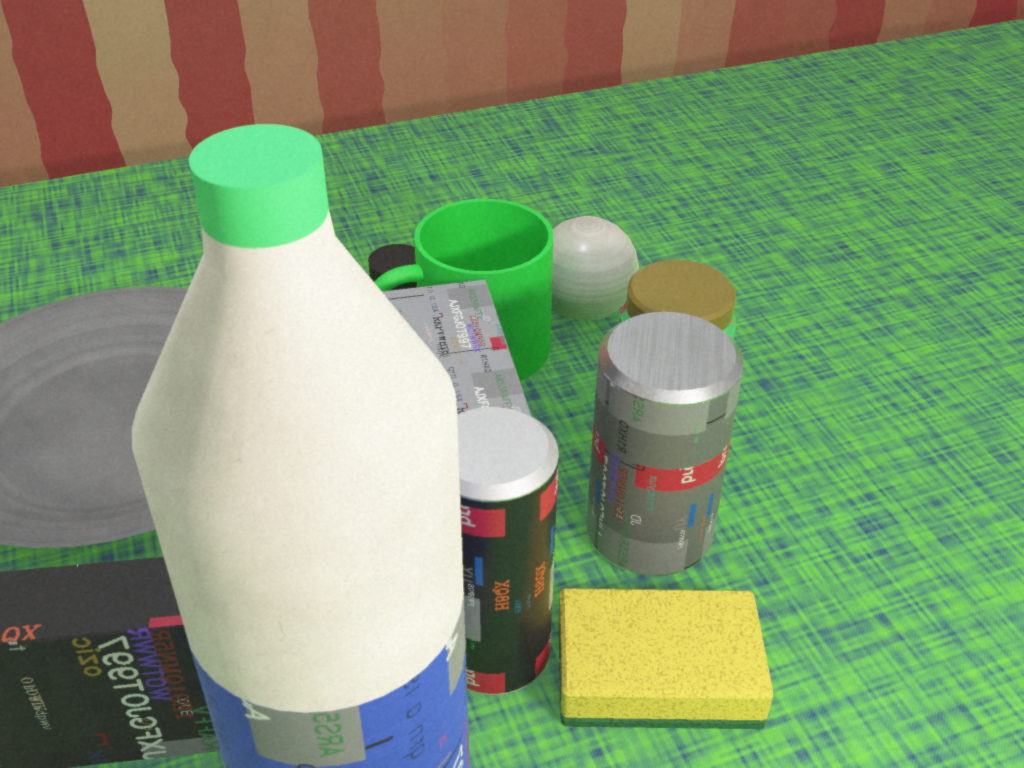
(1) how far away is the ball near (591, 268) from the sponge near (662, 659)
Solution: 0.270 metres
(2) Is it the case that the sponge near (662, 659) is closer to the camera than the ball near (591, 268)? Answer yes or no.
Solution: Yes
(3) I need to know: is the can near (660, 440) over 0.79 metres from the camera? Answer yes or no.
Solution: No
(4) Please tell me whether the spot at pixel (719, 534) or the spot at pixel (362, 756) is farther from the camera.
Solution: The spot at pixel (719, 534)
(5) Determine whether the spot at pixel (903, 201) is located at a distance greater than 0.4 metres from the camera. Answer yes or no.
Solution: Yes
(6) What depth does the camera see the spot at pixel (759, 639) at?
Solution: 0.502 metres
